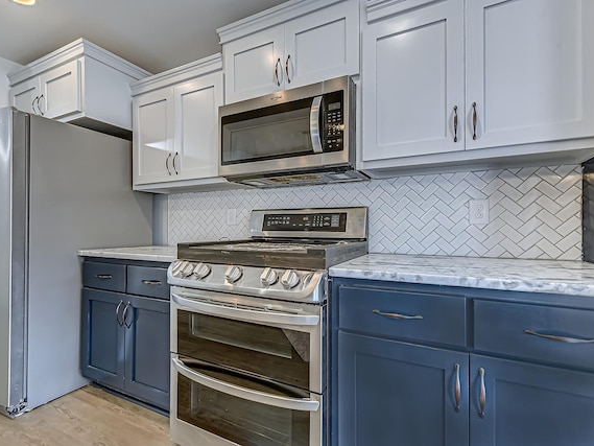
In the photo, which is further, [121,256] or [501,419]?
[121,256]

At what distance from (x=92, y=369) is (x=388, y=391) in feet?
6.31

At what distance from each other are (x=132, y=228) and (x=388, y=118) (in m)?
2.08

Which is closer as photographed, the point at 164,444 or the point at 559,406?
the point at 559,406

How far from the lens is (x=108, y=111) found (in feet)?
7.80

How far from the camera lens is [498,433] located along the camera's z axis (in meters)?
1.00

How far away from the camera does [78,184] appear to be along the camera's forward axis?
2189mm

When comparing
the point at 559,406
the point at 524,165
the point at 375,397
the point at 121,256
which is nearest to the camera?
the point at 559,406

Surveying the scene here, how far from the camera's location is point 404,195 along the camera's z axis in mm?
1809

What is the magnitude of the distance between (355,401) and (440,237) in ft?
3.11

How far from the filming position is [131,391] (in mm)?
1935

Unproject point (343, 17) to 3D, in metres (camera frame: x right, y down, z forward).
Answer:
(0.24, -1.05, 1.64)

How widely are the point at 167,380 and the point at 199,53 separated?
2.33 metres

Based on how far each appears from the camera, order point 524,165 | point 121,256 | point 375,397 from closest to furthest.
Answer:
point 375,397
point 524,165
point 121,256

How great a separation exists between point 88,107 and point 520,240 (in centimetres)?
279

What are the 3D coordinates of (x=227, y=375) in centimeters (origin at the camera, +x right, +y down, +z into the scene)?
(-32, 70, 148)

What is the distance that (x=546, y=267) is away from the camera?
48.8 inches

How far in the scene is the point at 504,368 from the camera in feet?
3.25

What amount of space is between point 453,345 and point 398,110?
3.45 ft

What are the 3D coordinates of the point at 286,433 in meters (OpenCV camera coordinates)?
(-0.04, 0.87, 1.33)

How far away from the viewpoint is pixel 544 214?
1506mm

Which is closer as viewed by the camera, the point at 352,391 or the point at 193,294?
the point at 352,391

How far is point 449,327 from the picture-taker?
3.49 feet
